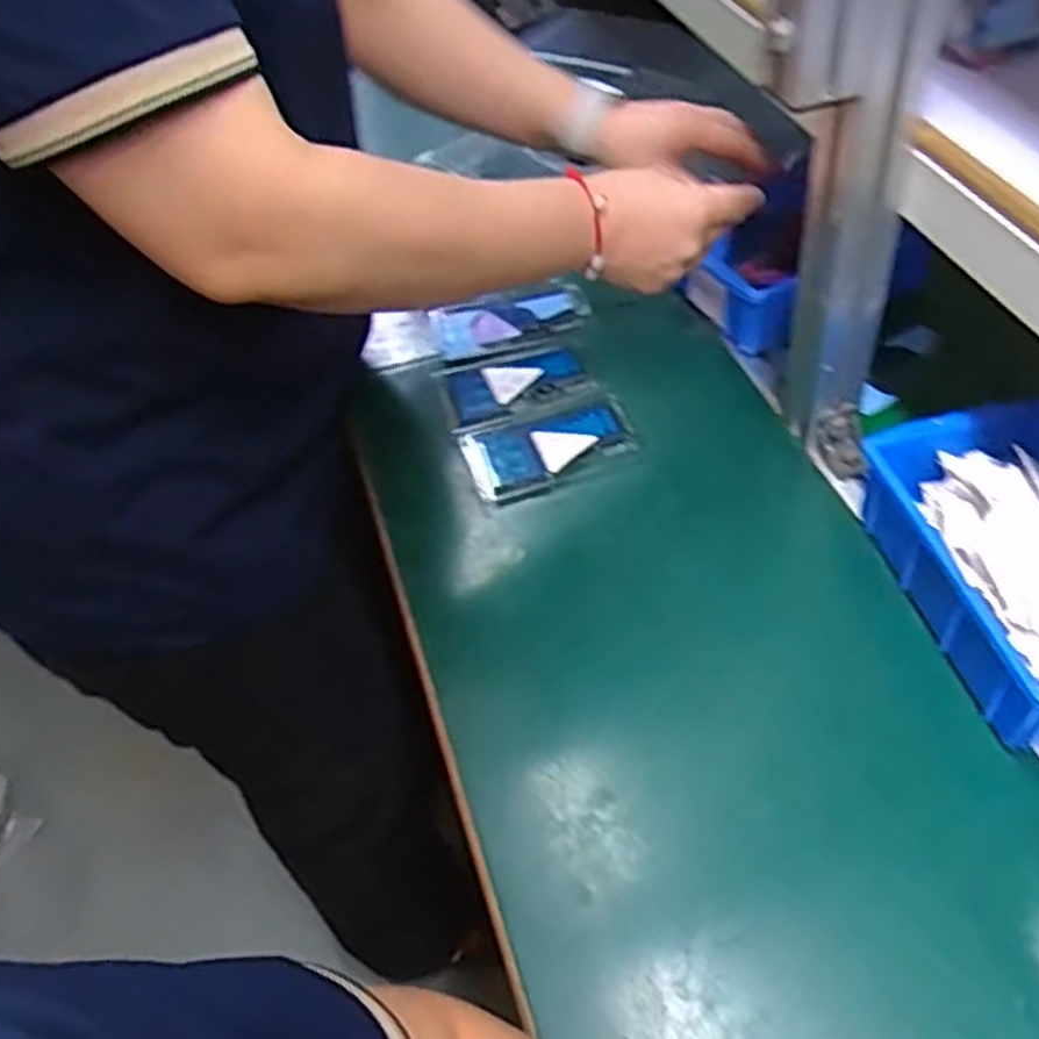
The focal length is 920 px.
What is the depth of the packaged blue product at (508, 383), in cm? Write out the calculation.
Edge pixels: (448, 404), (585, 366)
Real size ≈ 11.1 cm
Size in the image = √((585 - 448)² + (404 - 366)²) = 142 px
Distance from the camera = focal length × real size / size in the image = 920 × 11.1 / 142 = 71.9 cm
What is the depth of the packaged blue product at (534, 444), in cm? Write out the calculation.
Edge pixels: (469, 472), (627, 427)
Real size ≈ 11.9 cm
Size in the image = √((627 - 469)² + (472 - 427)²) = 164 px
Distance from the camera = focal length × real size / size in the image = 920 × 11.9 / 164 = 66.8 cm
